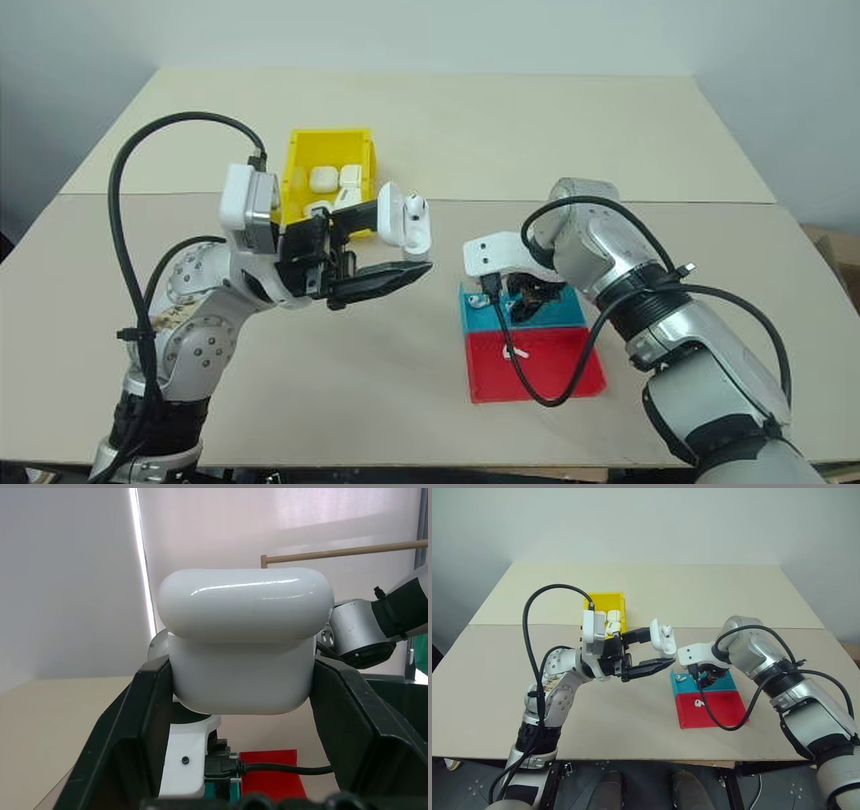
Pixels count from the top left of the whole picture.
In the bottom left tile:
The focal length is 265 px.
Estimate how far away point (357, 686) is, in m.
0.070
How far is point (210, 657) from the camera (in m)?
0.087
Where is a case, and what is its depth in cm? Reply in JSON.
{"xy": [241, 662], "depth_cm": 8.8}
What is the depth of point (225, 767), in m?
0.210
